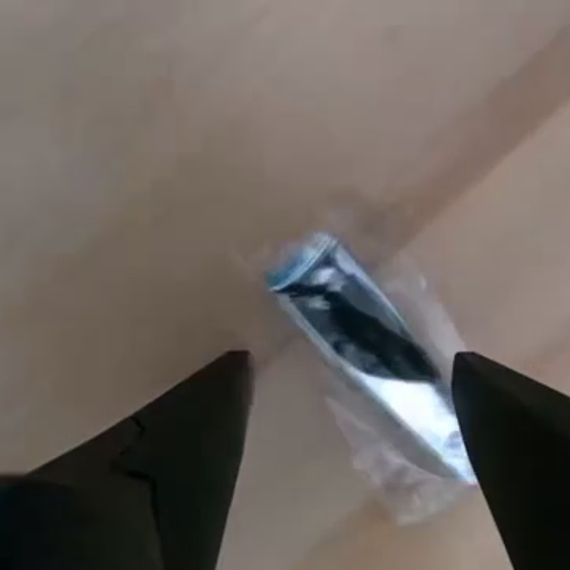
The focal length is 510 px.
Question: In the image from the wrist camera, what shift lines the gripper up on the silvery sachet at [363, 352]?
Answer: 0.002 metres right, then 0.004 metres up.

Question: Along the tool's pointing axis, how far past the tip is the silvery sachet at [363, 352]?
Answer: About 0.006 metres.

